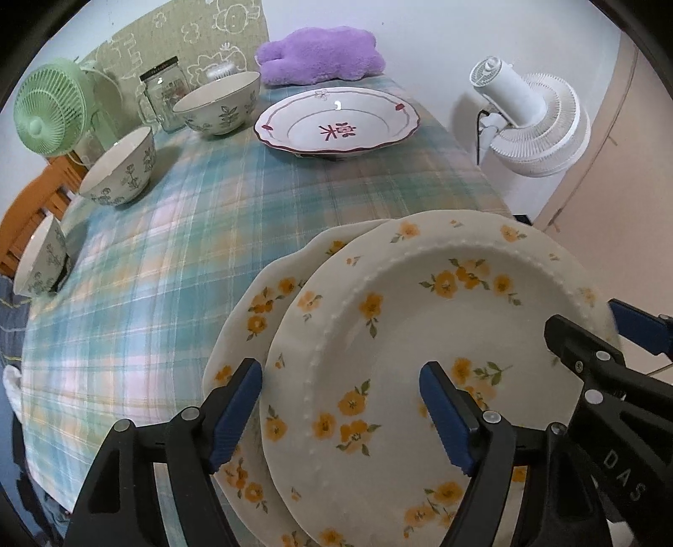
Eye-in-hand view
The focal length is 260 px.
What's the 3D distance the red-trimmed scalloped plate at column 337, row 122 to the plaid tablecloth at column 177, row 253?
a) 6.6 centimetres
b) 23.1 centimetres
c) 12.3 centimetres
b) 23.1 centimetres
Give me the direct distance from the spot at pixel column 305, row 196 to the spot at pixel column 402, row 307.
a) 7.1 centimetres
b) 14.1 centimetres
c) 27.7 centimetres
b) 14.1 centimetres
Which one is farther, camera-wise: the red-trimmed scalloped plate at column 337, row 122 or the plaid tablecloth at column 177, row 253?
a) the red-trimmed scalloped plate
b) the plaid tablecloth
a) the red-trimmed scalloped plate
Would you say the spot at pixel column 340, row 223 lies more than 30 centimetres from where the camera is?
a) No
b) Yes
a) No
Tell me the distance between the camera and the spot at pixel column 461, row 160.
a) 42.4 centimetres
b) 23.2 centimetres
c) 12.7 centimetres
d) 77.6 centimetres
b) 23.2 centimetres
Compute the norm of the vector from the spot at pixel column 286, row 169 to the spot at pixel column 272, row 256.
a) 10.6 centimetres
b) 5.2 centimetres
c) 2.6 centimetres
a) 10.6 centimetres
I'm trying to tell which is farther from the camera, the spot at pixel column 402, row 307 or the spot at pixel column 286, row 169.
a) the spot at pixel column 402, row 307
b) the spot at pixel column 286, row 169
b) the spot at pixel column 286, row 169
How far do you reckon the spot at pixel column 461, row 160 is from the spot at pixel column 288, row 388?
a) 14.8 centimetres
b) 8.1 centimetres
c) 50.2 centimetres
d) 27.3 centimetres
d) 27.3 centimetres
